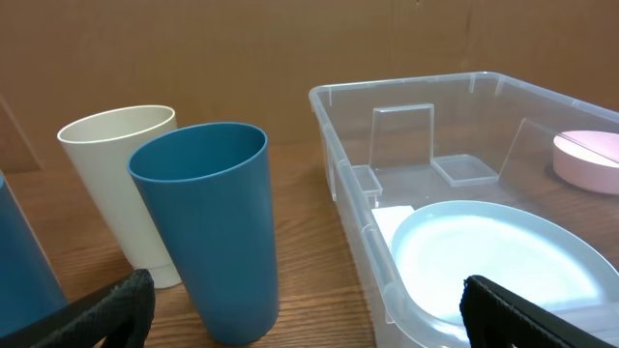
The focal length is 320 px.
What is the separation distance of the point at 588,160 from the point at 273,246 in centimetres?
33.3

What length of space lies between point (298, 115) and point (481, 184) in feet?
1.100

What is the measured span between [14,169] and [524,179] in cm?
86.5

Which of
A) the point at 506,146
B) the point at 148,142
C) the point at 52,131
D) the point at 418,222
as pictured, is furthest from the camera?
the point at 52,131

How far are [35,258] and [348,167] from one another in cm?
22.3

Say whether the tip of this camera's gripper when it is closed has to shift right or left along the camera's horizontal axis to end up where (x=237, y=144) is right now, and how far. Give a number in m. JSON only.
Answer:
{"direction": "left", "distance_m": 0.057}

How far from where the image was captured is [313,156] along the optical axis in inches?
22.13

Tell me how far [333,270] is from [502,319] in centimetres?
26.0

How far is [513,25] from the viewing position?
0.575m

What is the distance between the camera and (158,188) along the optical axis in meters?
0.173

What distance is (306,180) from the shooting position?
49.2cm

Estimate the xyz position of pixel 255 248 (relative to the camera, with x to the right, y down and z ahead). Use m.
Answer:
(-0.038, 0.050, 0.215)

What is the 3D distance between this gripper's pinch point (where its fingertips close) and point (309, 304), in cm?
21.5

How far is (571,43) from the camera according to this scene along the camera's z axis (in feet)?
1.979

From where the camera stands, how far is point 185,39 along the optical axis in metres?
0.517

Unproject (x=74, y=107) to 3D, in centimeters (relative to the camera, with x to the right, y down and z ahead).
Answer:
(-41.8, -11.9, 55.0)

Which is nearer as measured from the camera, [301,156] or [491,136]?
[491,136]

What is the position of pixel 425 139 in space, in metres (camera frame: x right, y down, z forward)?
(0.176, -0.055, 0.484)

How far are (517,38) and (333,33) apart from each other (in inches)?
13.99

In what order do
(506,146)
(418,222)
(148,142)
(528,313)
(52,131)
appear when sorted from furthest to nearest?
(52,131) > (506,146) > (418,222) > (148,142) > (528,313)

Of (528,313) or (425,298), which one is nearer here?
(528,313)

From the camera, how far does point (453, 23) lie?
56.0 cm

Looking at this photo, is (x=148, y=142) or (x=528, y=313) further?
(x=148, y=142)

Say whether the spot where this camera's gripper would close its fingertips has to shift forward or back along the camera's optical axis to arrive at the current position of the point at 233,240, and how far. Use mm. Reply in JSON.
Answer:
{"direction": "forward", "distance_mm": 104}

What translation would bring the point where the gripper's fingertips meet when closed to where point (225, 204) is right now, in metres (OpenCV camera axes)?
(-0.049, -0.017, 0.088)

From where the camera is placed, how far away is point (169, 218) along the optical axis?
0.186 metres

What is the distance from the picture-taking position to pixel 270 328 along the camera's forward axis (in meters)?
0.272
